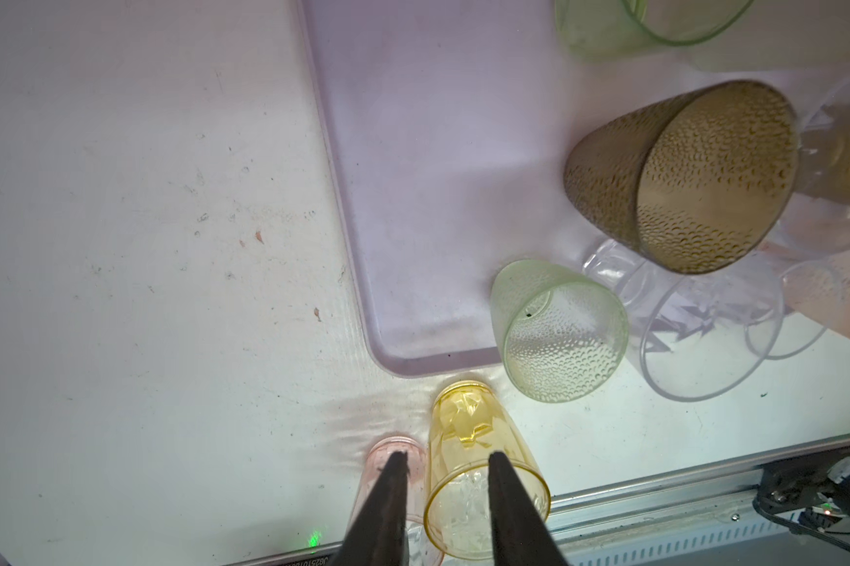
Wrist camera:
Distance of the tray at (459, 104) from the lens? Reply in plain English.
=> The range from the camera to the tray is 20.5 centimetres.
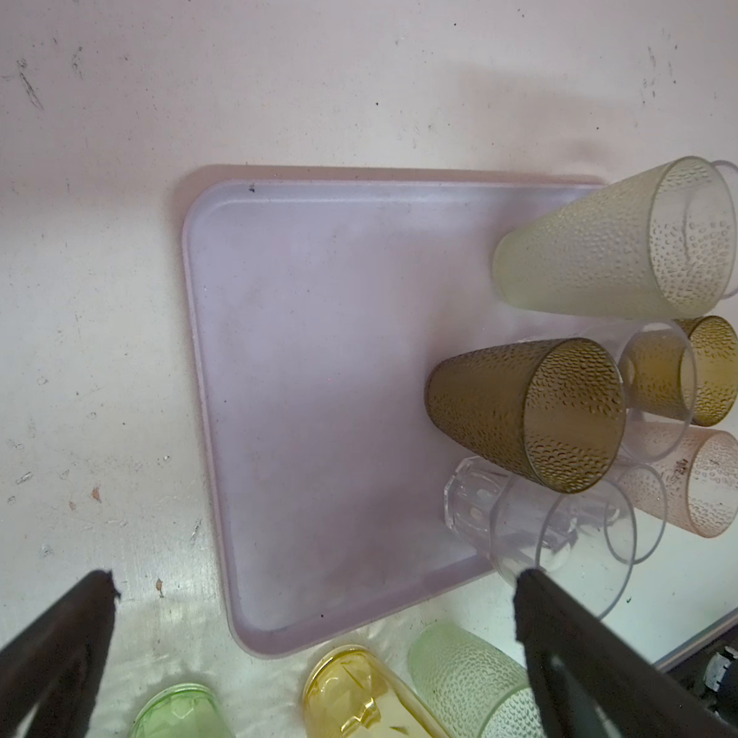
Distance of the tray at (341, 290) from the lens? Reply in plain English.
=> The range from the camera to the tray is 26.9 centimetres.
